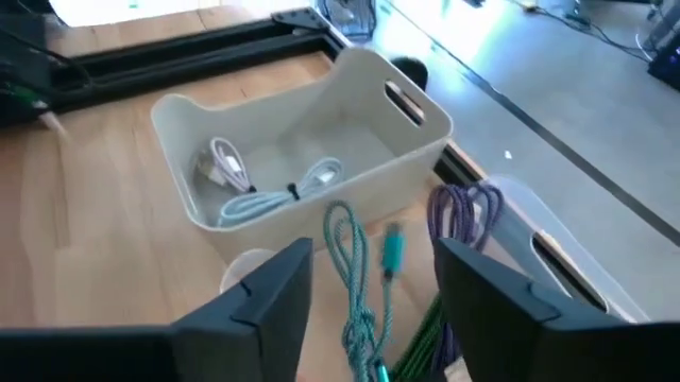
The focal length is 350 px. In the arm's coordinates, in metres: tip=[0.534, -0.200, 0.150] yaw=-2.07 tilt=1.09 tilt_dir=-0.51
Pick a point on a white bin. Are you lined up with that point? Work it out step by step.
White bin: at (334, 118)
Spot straight below the gripper: (365, 342)
Gap right in the picture ~ -0.022 m
Gap up in the picture ~ 0.222 m
Picture right, in the arm's axes = (cos(yaw), sin(yaw)) = (cos(-2.07), sin(-2.07)) = (-0.479, -0.878)
Picture up, in the arm's axes = (-sin(yaw), cos(yaw)) = (0.878, -0.479)
Move = gap right * picture right + gap up * picture up = -0.022 * (-0.479, -0.878) + 0.222 * (0.878, -0.479) = (0.205, -0.087) m
Target = tip + move = (0.534, -0.200) + (0.205, -0.087) = (0.739, -0.287) m
Length of the move = sqrt(0.205**2 + (-0.087)**2) = 0.223 m
Lined up (within 0.02 m)? 0.223 >= 0.02, so no
